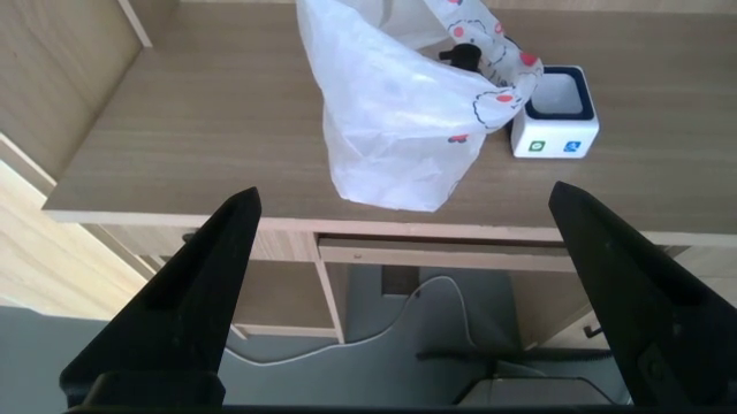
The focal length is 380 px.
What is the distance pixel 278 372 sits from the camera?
3.305 feet

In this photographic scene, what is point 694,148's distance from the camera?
509 millimetres

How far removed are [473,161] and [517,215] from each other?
0.302 feet

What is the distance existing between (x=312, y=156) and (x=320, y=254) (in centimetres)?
14.6

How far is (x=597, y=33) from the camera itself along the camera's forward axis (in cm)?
65.4

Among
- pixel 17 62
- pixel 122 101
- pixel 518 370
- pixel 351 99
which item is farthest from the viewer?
pixel 518 370

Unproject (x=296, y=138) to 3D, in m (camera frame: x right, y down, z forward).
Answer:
(-0.092, -0.107, 0.514)

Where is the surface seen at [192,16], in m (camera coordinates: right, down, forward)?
(-0.307, -0.361, 0.677)

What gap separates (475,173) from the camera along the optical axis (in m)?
0.48

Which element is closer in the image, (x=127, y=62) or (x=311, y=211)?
(x=311, y=211)

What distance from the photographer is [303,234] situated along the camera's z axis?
504mm

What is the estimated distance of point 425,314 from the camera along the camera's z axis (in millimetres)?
1089

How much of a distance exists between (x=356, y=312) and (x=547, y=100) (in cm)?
79.1

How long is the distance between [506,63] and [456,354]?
0.82m

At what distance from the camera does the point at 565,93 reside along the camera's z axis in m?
0.48

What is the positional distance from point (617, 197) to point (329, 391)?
80.3 centimetres

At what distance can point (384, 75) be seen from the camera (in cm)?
32.3

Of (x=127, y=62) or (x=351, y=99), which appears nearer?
(x=351, y=99)

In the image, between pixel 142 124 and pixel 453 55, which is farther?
pixel 142 124

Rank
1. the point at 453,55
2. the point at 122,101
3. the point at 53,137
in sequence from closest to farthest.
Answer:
the point at 453,55 < the point at 53,137 < the point at 122,101

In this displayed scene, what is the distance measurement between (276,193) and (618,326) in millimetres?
408

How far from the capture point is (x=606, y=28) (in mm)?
665

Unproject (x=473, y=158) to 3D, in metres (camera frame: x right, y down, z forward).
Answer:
(0.130, -0.072, 0.457)
